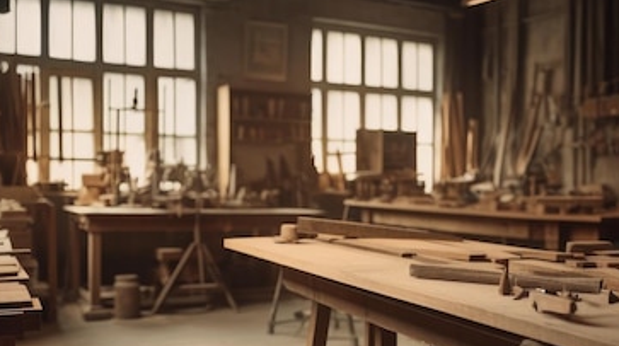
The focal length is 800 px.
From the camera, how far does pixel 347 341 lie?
579cm

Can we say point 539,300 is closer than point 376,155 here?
Yes

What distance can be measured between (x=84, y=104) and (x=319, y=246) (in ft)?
19.5

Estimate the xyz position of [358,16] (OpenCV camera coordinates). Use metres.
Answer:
(0.64, -2.01, 10.31)

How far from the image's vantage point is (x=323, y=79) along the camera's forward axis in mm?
10214

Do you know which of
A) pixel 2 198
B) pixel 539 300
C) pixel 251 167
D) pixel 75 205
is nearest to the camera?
pixel 539 300

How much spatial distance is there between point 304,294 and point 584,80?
21.7 ft

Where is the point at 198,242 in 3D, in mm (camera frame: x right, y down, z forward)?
(-1029, 651, 7400)

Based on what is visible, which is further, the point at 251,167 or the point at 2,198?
the point at 251,167

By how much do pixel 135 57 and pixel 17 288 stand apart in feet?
22.7

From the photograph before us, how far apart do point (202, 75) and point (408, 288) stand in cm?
746

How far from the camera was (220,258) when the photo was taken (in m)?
8.51

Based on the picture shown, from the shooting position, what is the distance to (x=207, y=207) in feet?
25.2

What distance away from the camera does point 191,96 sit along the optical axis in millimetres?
9402

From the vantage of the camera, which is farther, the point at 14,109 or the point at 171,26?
the point at 171,26

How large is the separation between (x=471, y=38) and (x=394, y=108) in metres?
1.45

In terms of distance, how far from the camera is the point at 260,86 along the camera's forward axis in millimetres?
9363

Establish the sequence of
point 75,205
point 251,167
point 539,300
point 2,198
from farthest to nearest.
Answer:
point 251,167 > point 75,205 > point 2,198 > point 539,300

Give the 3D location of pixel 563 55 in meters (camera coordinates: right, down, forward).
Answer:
(3.05, -1.41, 9.57)

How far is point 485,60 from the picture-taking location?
10878mm

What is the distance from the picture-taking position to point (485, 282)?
2.25m

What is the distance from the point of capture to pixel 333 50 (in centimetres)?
1032

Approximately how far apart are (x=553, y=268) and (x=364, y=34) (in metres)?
8.30
